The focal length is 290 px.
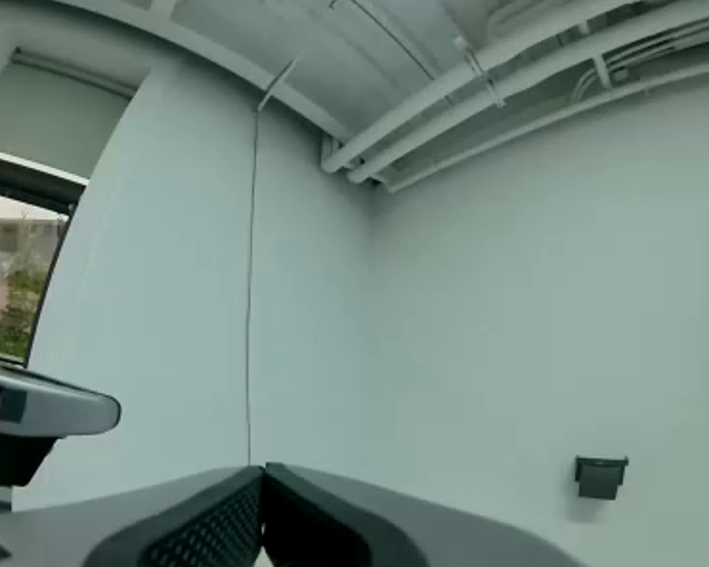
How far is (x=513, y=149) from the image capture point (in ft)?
4.95

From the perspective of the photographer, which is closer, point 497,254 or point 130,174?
point 130,174

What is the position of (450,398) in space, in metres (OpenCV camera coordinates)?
(0.468, 0.521, 1.315)

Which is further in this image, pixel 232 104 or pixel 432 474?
pixel 232 104

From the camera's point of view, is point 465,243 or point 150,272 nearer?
point 150,272

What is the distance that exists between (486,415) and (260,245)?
1.27m

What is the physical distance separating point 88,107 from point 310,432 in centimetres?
196.6

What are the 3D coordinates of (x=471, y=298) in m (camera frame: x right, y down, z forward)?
(0.571, 0.065, 1.431)

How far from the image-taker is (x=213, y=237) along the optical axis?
1.13 meters

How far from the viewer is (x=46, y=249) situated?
2.796 ft

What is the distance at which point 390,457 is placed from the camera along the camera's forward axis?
1380 millimetres

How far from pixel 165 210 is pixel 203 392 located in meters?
0.75

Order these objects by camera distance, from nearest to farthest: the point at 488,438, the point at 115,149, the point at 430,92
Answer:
the point at 115,149 < the point at 488,438 < the point at 430,92

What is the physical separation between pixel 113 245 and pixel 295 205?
0.97 metres

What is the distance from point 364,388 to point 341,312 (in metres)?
0.46

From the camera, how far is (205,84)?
1.33 metres

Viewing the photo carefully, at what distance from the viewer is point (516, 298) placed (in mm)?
1279

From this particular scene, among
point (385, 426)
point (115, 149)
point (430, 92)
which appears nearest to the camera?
point (115, 149)

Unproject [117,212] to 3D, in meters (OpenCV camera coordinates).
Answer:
(-0.859, -0.301, 0.841)

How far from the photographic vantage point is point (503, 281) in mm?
1348

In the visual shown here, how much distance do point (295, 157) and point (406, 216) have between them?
78.3 centimetres

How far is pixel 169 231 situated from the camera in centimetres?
98.4

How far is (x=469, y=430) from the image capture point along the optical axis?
1.20 metres
